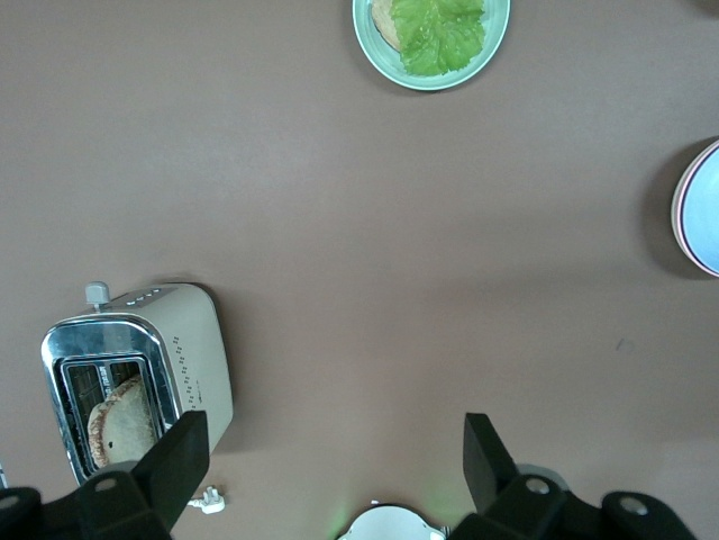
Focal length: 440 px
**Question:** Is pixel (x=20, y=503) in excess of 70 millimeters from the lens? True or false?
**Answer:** true

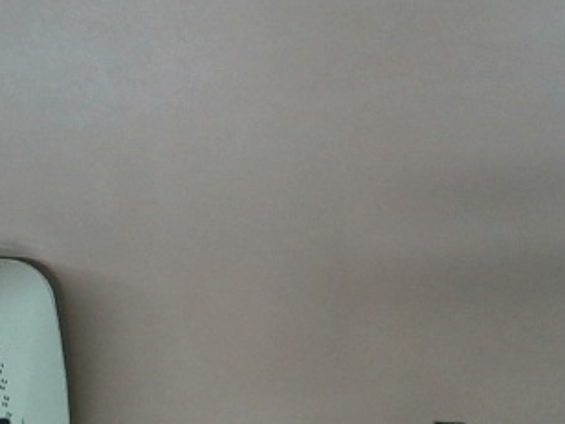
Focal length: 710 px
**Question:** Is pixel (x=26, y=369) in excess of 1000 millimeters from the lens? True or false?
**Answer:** false

